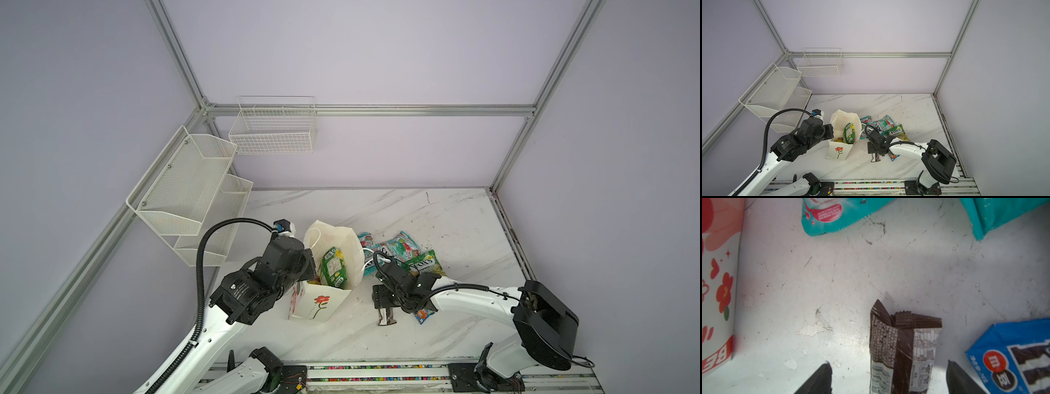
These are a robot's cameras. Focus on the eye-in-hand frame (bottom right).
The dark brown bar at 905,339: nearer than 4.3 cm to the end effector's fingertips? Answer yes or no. Yes
